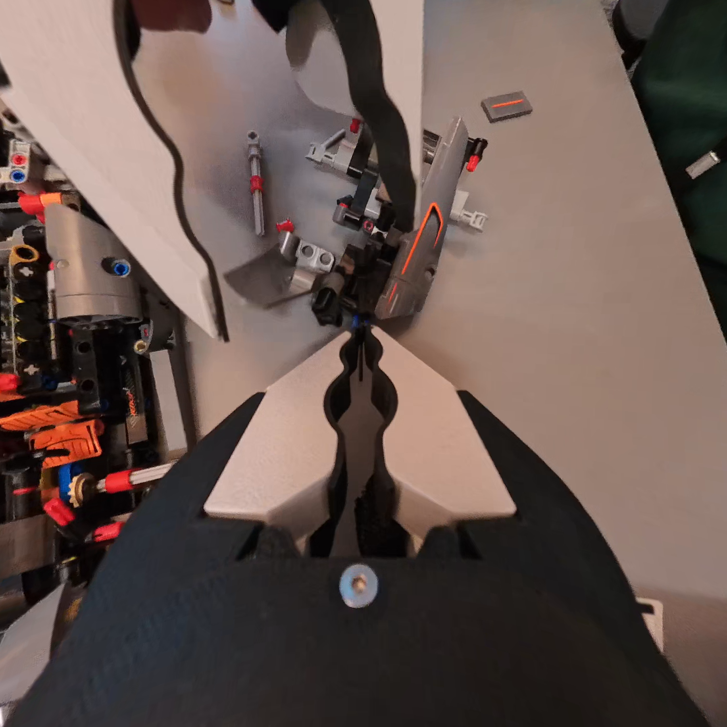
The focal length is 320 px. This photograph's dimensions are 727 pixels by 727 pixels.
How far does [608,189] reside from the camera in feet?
0.69

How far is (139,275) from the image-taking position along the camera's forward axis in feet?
0.43

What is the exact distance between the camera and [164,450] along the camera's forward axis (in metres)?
0.15

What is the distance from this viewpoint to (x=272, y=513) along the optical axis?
6.3 cm

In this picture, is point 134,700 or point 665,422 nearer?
point 134,700

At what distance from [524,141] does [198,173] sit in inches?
8.11

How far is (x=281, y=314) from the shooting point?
0.556ft

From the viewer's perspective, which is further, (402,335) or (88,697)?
(402,335)

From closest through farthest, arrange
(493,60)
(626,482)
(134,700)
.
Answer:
(134,700)
(626,482)
(493,60)

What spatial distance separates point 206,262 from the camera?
85 millimetres

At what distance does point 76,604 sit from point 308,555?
8.3 cm

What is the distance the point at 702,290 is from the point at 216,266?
11.64 inches

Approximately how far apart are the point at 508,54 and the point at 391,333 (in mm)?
224

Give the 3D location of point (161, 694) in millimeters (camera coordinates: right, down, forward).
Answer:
(-25, 41, 39)

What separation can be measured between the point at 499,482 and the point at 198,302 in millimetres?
90

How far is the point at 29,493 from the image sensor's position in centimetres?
10.8

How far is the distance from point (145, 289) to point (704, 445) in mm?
300

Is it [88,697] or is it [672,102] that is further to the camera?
[672,102]

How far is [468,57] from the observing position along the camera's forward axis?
0.22 m

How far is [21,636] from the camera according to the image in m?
0.09

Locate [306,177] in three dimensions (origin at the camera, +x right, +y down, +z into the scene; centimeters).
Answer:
(-3.4, -11.0, 18.7)

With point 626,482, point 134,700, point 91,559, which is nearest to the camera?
point 134,700

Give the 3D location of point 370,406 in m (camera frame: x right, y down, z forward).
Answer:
(0.003, 0.022, 0.166)
